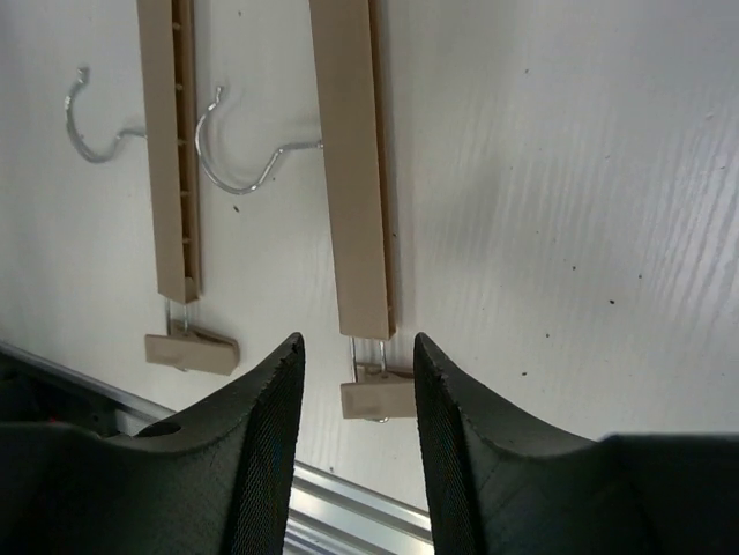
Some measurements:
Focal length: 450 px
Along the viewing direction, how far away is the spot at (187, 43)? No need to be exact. 9 inches
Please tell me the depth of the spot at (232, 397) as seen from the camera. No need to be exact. 4 inches
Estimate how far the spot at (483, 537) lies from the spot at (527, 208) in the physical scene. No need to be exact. 6 inches
